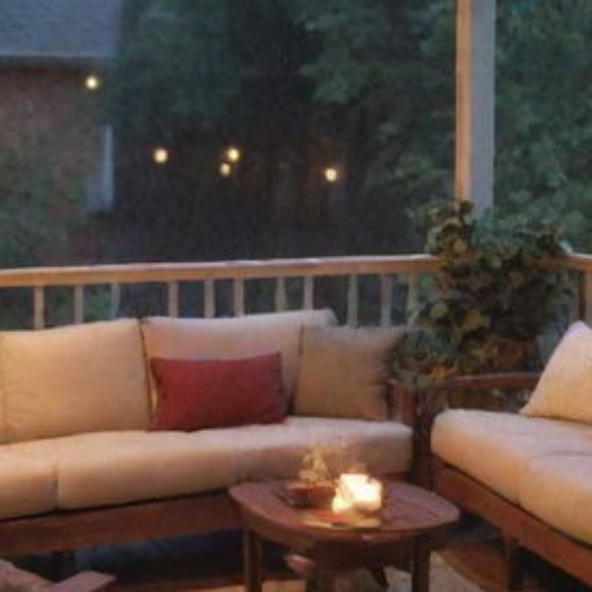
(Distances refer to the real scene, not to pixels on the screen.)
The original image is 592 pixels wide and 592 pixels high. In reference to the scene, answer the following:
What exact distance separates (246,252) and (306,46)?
4.34 feet

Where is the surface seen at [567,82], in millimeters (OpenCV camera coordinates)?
(1661, -1308, 8497)

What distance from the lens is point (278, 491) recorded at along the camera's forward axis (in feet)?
14.6

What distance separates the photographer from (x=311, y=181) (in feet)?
24.9

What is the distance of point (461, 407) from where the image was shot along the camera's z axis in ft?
18.6

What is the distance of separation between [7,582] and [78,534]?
104cm

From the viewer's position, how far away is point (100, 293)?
6.98 m

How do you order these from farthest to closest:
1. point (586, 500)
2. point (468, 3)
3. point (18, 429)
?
point (468, 3)
point (18, 429)
point (586, 500)

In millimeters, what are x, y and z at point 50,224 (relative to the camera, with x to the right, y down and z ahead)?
(-1177, -344, 6929)

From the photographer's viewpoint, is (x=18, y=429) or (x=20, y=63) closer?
(x=18, y=429)

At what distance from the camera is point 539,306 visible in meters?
5.82

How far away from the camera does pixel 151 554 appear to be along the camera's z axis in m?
5.32

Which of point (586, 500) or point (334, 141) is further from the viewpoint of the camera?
point (334, 141)

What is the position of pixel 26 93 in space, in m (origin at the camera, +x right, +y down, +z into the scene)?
(-1.29, -0.98, 6.92)

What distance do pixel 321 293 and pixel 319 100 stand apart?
1209 mm

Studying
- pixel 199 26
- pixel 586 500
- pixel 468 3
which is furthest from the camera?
pixel 199 26

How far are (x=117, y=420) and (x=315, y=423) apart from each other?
716mm

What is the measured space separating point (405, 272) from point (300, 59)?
6.87 feet

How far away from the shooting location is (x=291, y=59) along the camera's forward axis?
7.76 metres

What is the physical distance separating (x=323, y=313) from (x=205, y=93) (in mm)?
2193

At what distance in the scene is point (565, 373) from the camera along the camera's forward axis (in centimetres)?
498

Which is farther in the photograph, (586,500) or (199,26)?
(199,26)

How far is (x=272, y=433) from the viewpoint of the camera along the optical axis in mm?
5034
